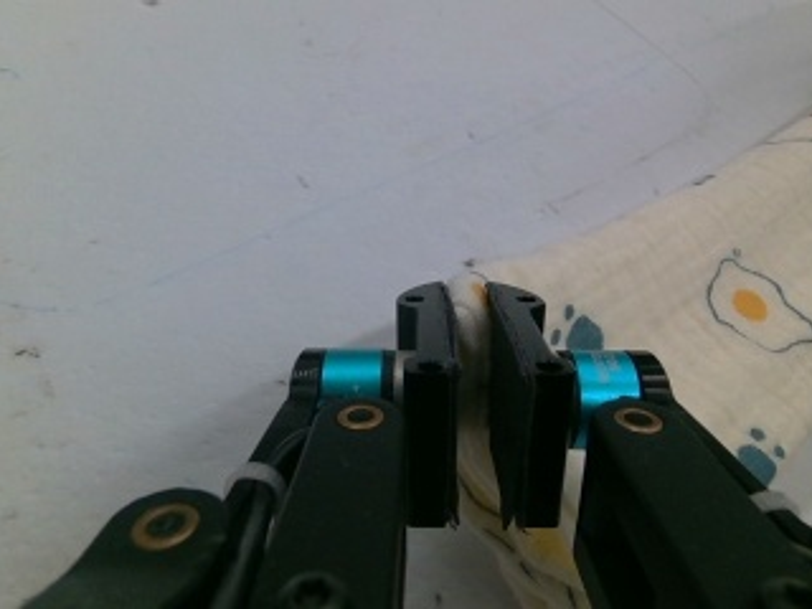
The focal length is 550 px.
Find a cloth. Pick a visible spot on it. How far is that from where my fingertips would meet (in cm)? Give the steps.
Where the fingertips would meet: pixel (458, 341), depth ~ 11.4 cm
Cloth: pixel (759, 277), depth ~ 16.6 cm
Ahead = object depth - fingertip depth = 16.6 - 11.4 = 5.2 cm
Right of the fingertips ~ 9.6 cm
Down from the fingertips ~ -1.6 cm
Distance = sqrt(ahead**2 + right**2 + down**2) = sqrt(5.2**2 + 9.6**2 + (-1.6)**2) = 11.0 cm
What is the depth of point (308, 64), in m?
0.199
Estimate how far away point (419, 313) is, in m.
0.093
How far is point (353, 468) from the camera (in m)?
0.060
